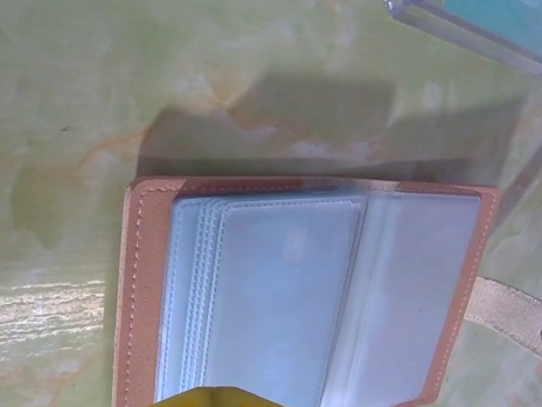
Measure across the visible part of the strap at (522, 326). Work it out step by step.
Physical span ≈ 2.0 cm
Opposite edges: (515, 342), (536, 300)
Span in pixels = √((536 - 515)² + (342 - 300)²) = 47 px
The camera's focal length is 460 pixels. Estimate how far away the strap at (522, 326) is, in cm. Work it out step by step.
Depth = focal length · physical span / span in pixels = 460 · 2.0 / 47 = 19.6 cm
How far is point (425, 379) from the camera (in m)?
0.208
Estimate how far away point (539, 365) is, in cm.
32.5
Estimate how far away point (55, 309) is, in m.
0.119
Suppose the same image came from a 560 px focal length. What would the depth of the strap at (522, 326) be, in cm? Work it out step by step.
Depth = focal length · physical span / span in pixels = 560 · 2.0 / 47 = 23.8 cm
